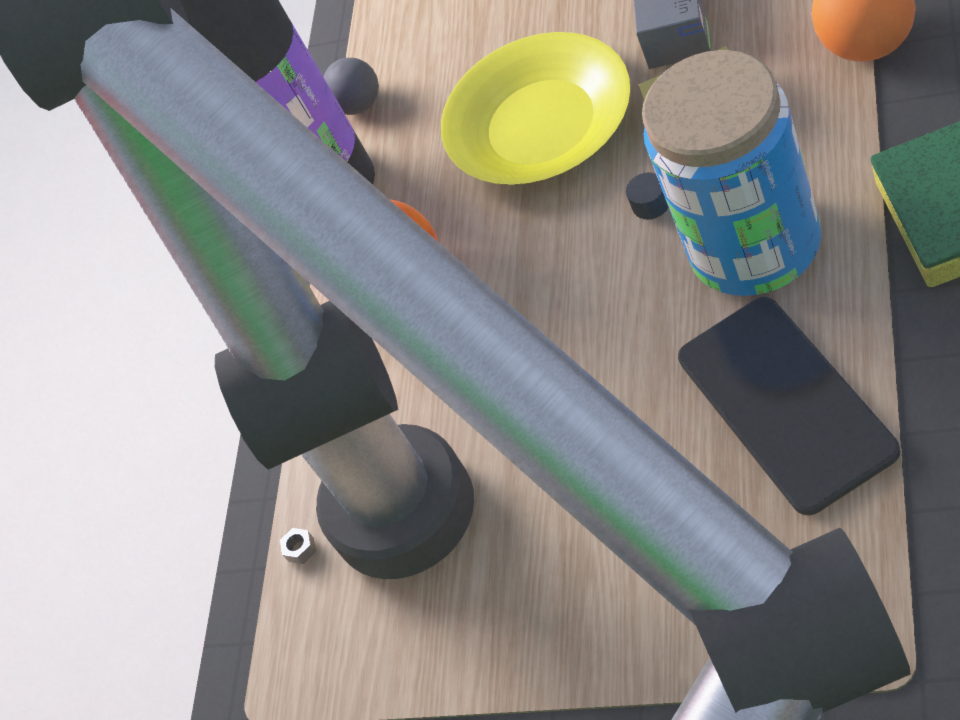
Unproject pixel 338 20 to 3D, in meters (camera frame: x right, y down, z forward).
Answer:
(-0.113, -0.272, 1.380)

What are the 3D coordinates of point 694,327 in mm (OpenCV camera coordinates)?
(137, -21, 1100)

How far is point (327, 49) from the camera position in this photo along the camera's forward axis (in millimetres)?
1365

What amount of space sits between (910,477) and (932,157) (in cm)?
21.5

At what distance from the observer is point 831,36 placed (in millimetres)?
1147

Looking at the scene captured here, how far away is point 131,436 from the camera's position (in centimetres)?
217.0

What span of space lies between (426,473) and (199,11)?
328 millimetres

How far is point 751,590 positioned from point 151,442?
1.483 m

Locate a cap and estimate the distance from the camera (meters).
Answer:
[646,196], 1.149 meters

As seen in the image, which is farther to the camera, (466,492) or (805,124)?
(805,124)

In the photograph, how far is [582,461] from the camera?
78.1 centimetres

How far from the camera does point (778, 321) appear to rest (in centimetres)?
107.2

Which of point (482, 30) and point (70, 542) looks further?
point (70, 542)

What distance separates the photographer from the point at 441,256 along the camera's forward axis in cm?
80.5

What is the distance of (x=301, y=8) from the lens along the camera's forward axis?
2.523m

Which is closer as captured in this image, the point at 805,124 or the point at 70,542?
the point at 805,124

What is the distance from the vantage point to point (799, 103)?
3.854ft

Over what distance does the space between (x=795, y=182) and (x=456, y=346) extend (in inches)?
13.12

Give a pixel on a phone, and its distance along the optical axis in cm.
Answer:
[788,406], 103.6 cm
